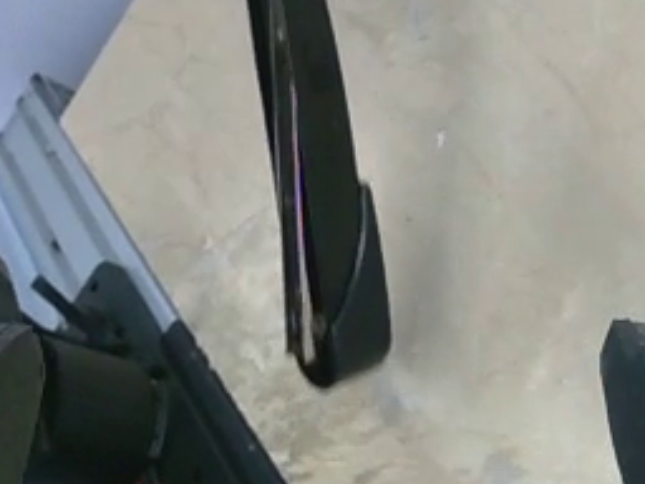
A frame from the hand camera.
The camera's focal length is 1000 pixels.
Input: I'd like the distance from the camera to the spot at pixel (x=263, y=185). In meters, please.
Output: The spot at pixel (x=263, y=185) sits about 0.460 m away.
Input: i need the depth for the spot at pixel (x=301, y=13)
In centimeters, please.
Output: The camera is 30.5 cm from the spot at pixel (x=301, y=13).
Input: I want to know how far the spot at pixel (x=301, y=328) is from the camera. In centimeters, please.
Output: Its depth is about 31.1 cm.
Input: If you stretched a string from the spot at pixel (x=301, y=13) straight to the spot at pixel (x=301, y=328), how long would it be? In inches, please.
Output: Around 3.8 in.
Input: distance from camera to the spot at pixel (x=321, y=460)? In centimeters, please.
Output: 38.4 cm from the camera.
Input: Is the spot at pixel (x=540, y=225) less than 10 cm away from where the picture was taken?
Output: no
